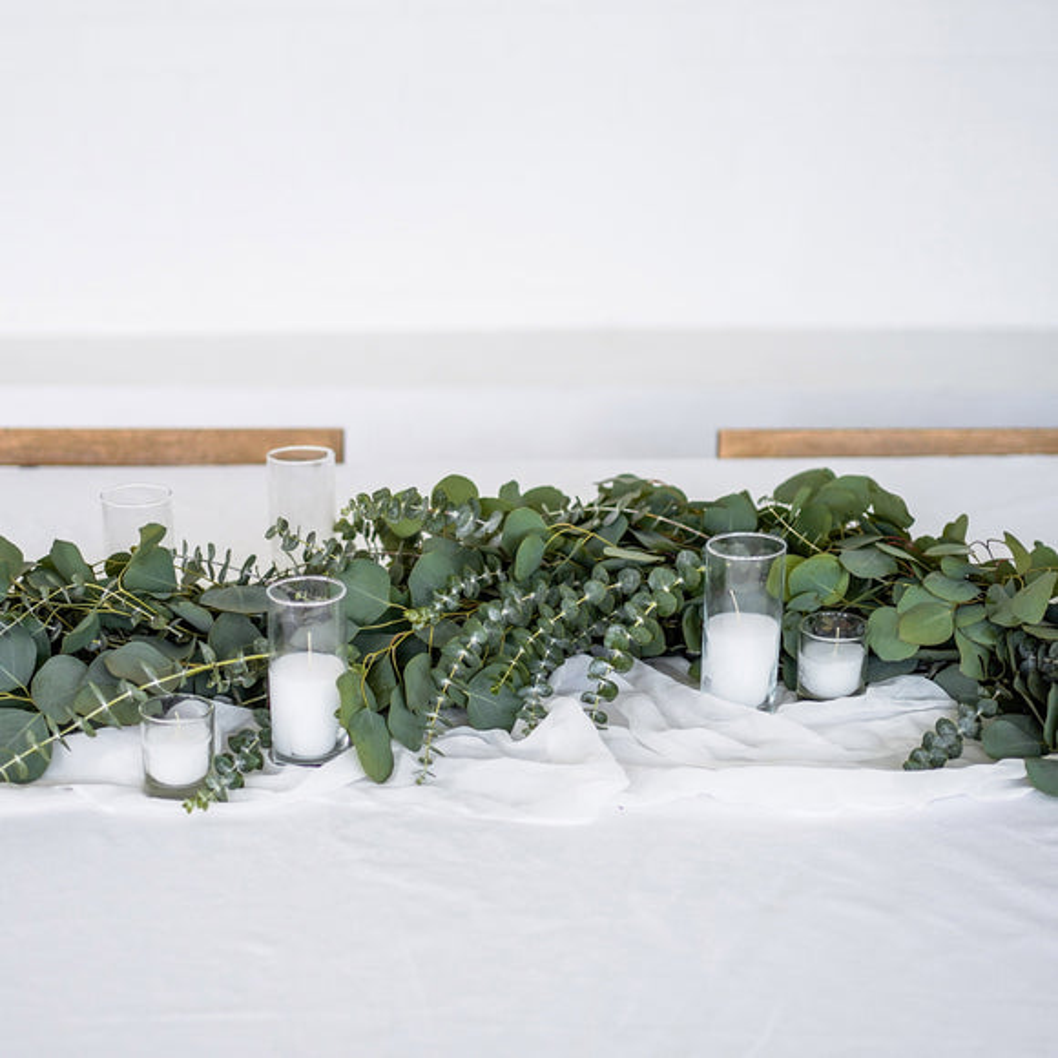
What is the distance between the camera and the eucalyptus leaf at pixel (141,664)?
1.82 m

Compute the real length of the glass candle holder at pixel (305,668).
0.17 m

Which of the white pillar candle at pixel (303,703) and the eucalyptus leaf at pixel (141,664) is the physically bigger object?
the white pillar candle

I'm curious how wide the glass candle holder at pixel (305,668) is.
0.07 m

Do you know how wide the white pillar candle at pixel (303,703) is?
0.06 m

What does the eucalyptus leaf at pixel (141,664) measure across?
0.04 m

